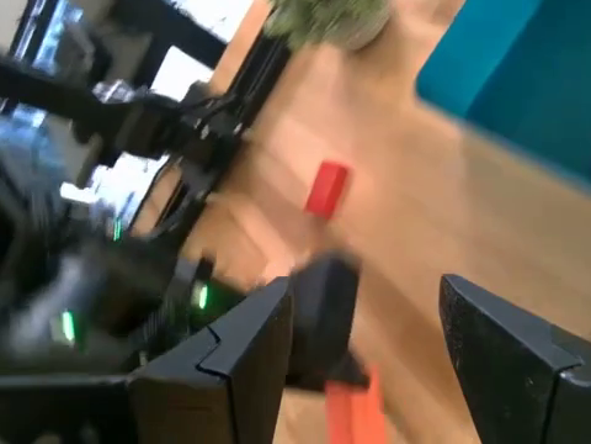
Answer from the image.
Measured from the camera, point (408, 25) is 404 millimeters away.
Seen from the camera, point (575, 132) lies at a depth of 270 millimeters.
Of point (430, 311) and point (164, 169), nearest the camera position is point (430, 311).
